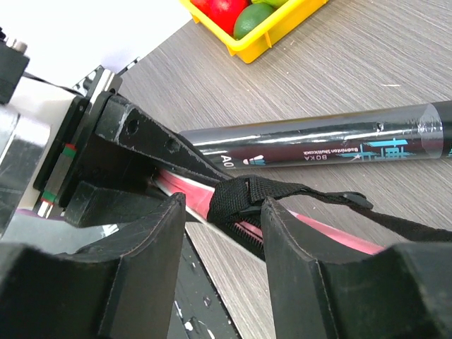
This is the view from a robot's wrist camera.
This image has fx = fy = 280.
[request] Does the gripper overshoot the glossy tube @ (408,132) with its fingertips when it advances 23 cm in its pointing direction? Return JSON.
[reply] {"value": true}
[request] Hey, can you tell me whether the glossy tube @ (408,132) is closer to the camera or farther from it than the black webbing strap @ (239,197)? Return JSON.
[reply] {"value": "farther"}
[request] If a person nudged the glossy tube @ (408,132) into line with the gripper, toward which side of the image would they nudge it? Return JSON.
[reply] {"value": "left"}
